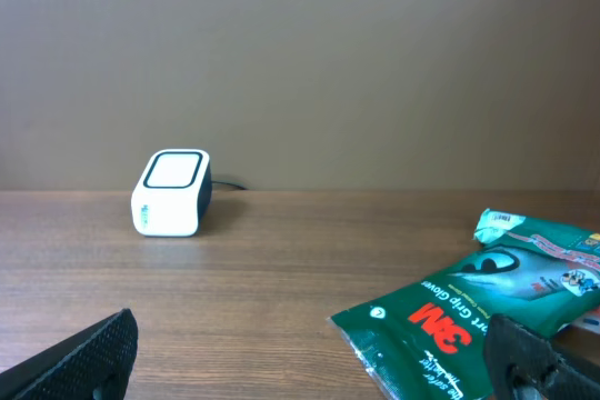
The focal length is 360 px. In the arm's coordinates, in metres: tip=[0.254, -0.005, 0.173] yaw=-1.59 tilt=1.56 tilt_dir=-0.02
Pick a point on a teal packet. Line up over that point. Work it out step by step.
Teal packet: pixel (550, 268)
Where the gripper would land: below the image
Offset right in the image ≈ 0.235 m
Offset up in the image ≈ 0.219 m
Image right, in the arm's axes = (cos(yaw), sin(yaw)) = (cos(-1.59), sin(-1.59)) = (-0.019, -1.000)
Image up, in the arm's axes = (-sin(yaw), cos(yaw)) = (1.000, -0.019)
Move = offset right × image right + offset up × image up = 0.235 × (-0.019, -1.000) + 0.219 × (1.000, -0.019) = (0.215, -0.239) m
Goal = tip + move = (0.254, -0.005) + (0.215, -0.239) = (0.469, -0.244) m
Distance to move = √(0.215² + (-0.239)²) = 0.321 m
Already lined up (within 0.02 m)? 0.321 ≥ 0.02, so no
